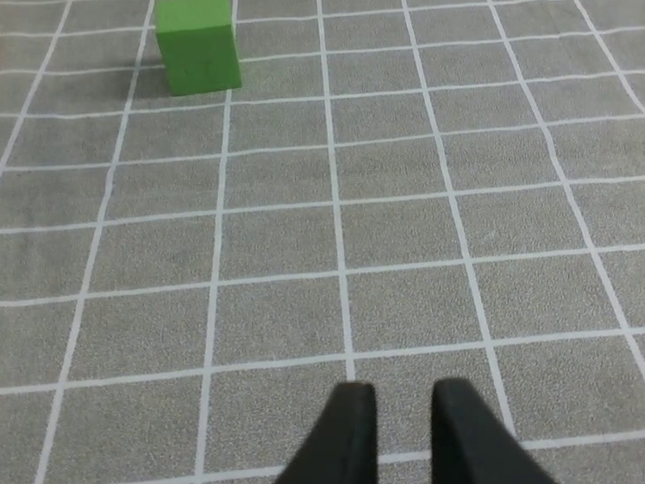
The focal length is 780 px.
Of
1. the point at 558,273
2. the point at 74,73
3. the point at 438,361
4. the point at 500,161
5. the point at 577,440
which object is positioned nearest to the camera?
the point at 577,440

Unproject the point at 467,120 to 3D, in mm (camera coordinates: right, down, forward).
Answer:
(68, -57, 363)

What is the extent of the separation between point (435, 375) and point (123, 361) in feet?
0.349

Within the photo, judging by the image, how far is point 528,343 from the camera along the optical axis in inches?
10.47

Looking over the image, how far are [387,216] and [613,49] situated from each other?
0.175 meters

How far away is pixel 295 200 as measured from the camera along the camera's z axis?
32.9 cm

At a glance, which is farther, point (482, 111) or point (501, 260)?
point (482, 111)

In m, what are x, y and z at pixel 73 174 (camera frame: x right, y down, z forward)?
(-0.108, -0.029, 0.350)

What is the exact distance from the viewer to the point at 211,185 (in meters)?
0.340

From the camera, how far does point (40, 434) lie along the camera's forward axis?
0.837 feet

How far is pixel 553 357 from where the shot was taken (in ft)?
0.856

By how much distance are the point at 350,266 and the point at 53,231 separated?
4.80 inches

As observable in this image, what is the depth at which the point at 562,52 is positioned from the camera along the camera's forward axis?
402 mm

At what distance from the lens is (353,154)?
0.349 m

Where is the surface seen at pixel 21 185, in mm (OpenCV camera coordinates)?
(-129, -24, 346)

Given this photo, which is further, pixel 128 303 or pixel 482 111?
pixel 482 111

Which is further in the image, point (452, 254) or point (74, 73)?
point (74, 73)

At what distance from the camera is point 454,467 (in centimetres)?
9.7

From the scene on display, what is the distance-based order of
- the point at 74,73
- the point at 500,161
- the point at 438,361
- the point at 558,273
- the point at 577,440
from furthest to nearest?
1. the point at 74,73
2. the point at 500,161
3. the point at 558,273
4. the point at 438,361
5. the point at 577,440

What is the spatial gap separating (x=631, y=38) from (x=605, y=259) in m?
0.172

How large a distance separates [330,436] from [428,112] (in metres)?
0.291

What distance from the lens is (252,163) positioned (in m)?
0.349

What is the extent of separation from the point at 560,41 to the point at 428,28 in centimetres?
7.1
